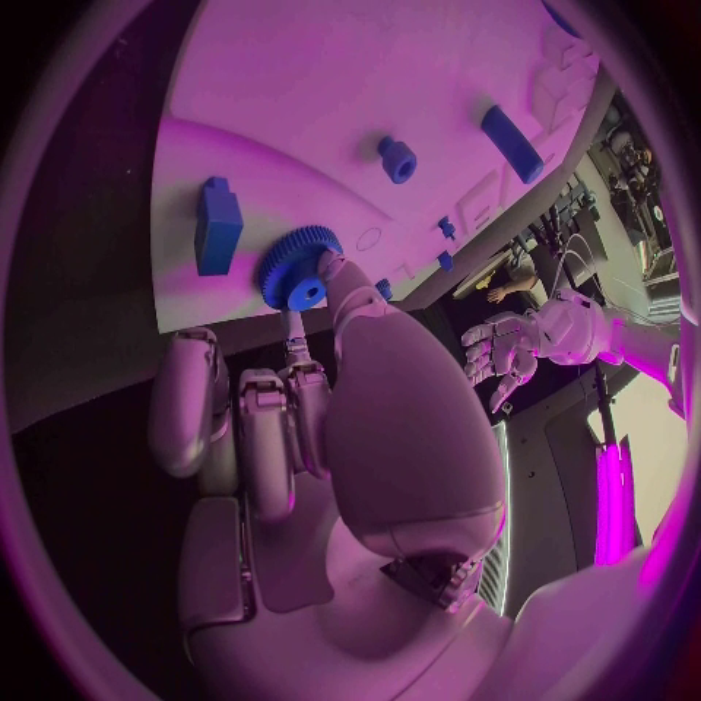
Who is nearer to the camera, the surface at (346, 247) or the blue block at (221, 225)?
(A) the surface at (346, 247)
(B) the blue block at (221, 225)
B
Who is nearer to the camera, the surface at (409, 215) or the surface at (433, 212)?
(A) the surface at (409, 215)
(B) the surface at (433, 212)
A
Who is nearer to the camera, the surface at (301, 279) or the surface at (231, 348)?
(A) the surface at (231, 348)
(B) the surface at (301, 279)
B
